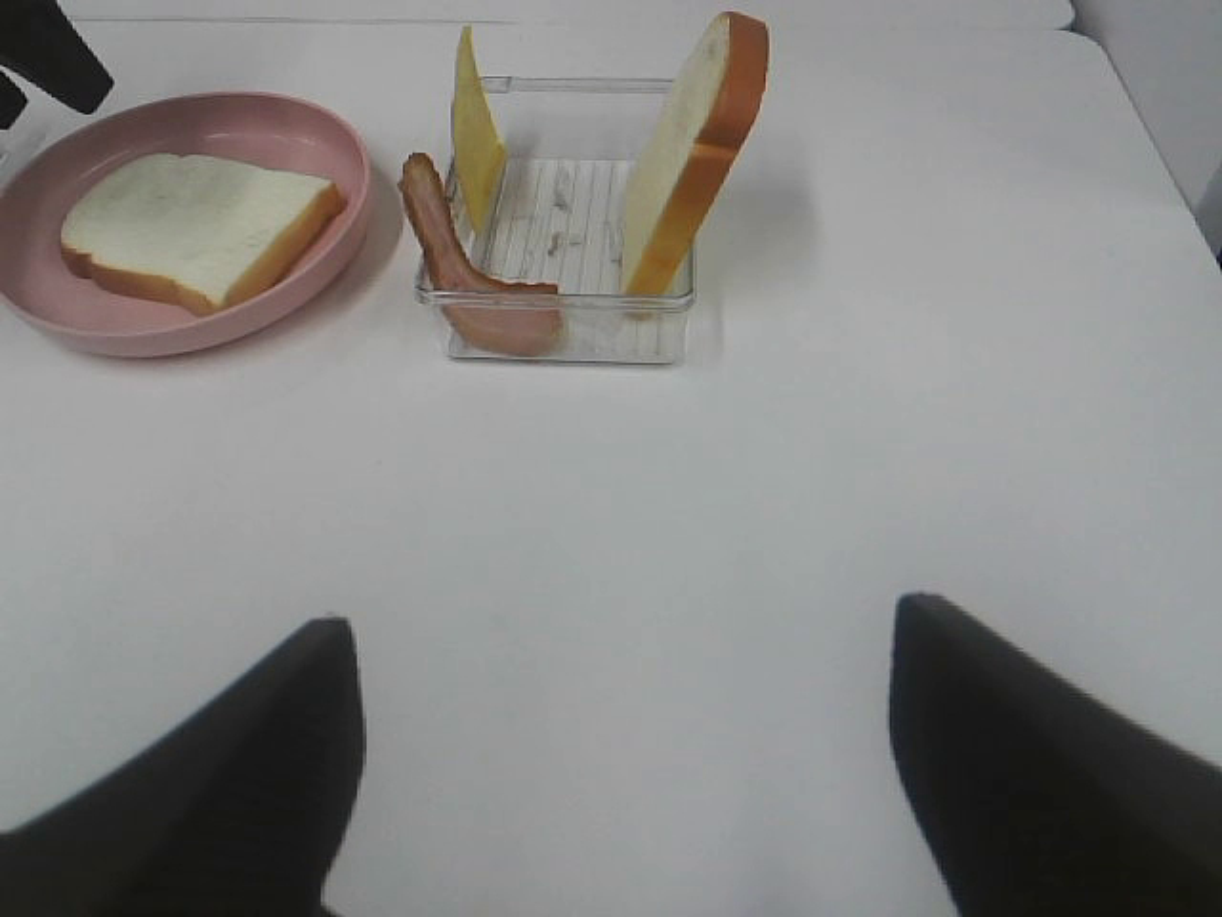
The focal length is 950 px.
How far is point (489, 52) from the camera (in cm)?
66.7
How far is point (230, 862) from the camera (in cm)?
8.2
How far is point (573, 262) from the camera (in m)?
0.526
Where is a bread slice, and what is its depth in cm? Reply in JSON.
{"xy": [197, 234], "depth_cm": 51.1}
